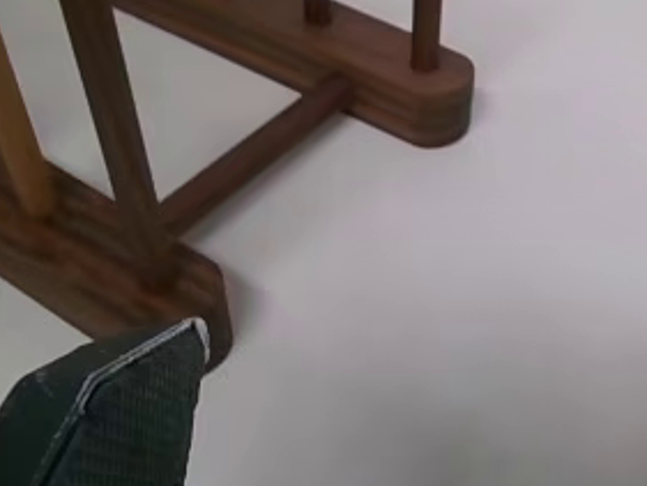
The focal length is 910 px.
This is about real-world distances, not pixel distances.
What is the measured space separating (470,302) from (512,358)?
18 millimetres

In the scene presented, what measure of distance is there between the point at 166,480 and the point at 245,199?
148 mm

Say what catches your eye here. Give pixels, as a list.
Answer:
- rack (61, 153)

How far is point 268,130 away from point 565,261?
0.08 meters

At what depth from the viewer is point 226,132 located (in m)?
0.26

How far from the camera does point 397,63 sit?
247 mm

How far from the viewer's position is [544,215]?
0.22 m

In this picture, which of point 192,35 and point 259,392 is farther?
point 192,35

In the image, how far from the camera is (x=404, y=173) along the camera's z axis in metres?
0.24

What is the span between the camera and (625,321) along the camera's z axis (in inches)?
7.57

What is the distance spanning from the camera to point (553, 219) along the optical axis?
218 millimetres

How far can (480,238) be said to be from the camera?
0.22 meters

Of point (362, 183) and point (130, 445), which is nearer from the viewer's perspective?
point (130, 445)

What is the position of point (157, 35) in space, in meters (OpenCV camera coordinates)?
(-0.050, -0.064, 0.291)

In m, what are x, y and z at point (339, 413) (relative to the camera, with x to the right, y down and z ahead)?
(0.003, 0.034, 0.183)

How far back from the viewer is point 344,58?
251 mm

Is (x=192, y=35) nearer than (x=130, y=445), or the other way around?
(x=130, y=445)

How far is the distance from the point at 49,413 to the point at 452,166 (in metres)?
0.17
